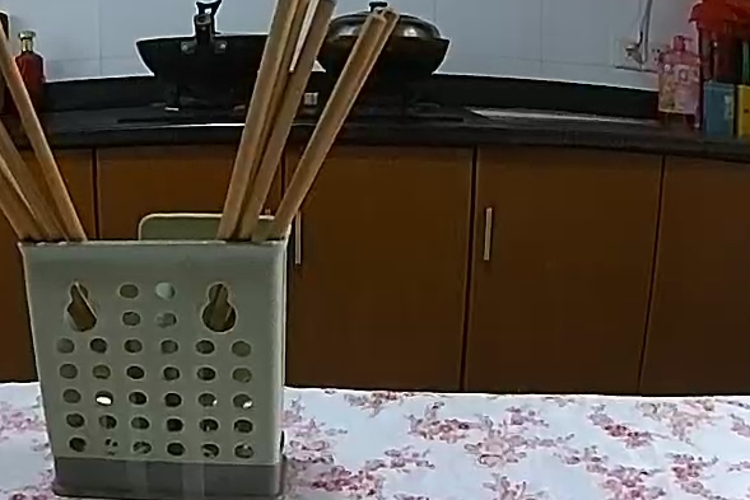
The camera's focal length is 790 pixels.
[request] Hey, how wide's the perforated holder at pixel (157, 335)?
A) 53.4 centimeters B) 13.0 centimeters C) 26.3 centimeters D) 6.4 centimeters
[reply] B
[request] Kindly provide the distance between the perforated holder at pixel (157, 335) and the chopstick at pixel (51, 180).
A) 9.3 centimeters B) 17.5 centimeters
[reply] A
